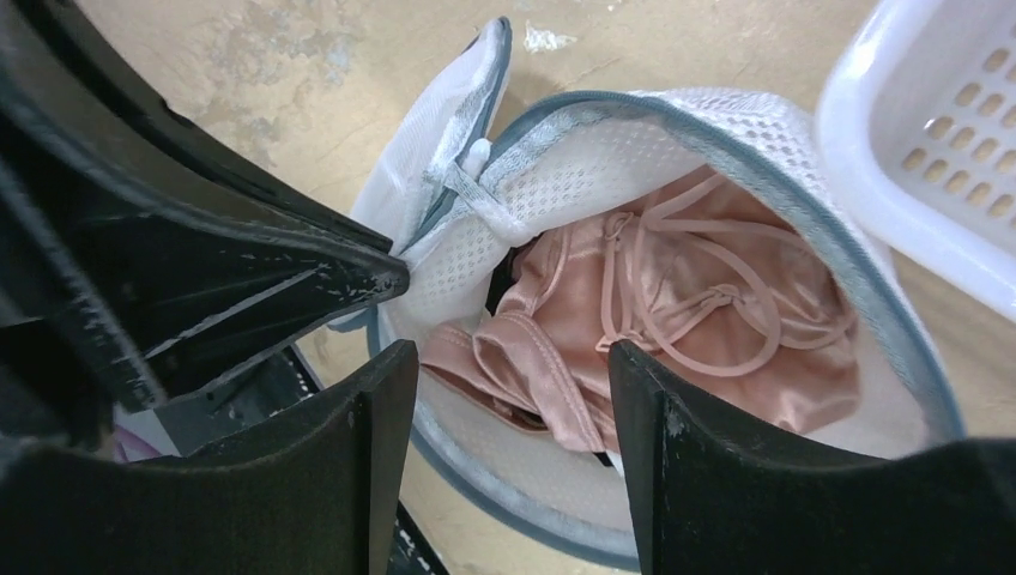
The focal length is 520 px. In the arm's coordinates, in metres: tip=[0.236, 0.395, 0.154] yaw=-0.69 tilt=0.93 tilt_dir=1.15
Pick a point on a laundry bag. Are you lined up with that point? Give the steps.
Laundry bag: pixel (475, 200)
Where the gripper would land if lowered straight down: (550, 337)
Error right in the picture: about -0.017 m
Error up in the picture: about 0.046 m
Picture right, in the arm's axes = (cos(yaw), sin(yaw)) = (cos(-0.69), sin(-0.69)) = (0.771, -0.637)
Picture up, in the arm's axes = (-sin(yaw), cos(yaw)) = (0.637, 0.771)
Move = error right * picture right + error up * picture up = -0.017 * (0.771, -0.637) + 0.046 * (0.637, 0.771) = (0.016, 0.046) m
Target = tip + move = (0.236, 0.395) + (0.016, 0.046) = (0.252, 0.441) m
Length of the move = sqrt(0.016^2 + 0.046^2) = 0.049 m
Lined up (within 0.02 m)? 0.049 >= 0.02, so no
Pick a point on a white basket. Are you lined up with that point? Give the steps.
White basket: pixel (880, 110)
Where the gripper would land if lowered straight down: (550, 337)
Error right in the picture: about 0.103 m
Error up in the picture: about 0.071 m
Picture right, in the arm's axes = (cos(yaw), sin(yaw)) = (cos(-0.69), sin(-0.69)) = (0.771, -0.637)
Picture up, in the arm's axes = (-sin(yaw), cos(yaw)) = (0.637, 0.771)
Move = error right * picture right + error up * picture up = 0.103 * (0.771, -0.637) + 0.071 * (0.637, 0.771) = (0.125, -0.011) m
Target = tip + move = (0.236, 0.395) + (0.125, -0.011) = (0.361, 0.384) m
Length of the move = sqrt(0.125^2 + (-0.011)^2) = 0.125 m
Lined up (within 0.02 m)? 0.125 >= 0.02, so no
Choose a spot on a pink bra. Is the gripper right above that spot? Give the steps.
Pink bra: pixel (682, 274)
Where the gripper would land if lowered straight down: (550, 337)
Error right in the picture: about 0.043 m
Error up in the picture: about 0.023 m
Picture right, in the arm's axes = (cos(yaw), sin(yaw)) = (cos(-0.69), sin(-0.69)) = (0.771, -0.637)
Picture up, in the arm's axes = (-sin(yaw), cos(yaw)) = (0.637, 0.771)
Move = error right * picture right + error up * picture up = 0.043 * (0.771, -0.637) + 0.023 * (0.637, 0.771) = (0.048, -0.010) m
Target = tip + move = (0.236, 0.395) + (0.048, -0.010) = (0.284, 0.385) m
Length of the move = sqrt(0.048^2 + (-0.010)^2) = 0.049 m
Lined up (within 0.02 m)? 0.049 >= 0.02, so no
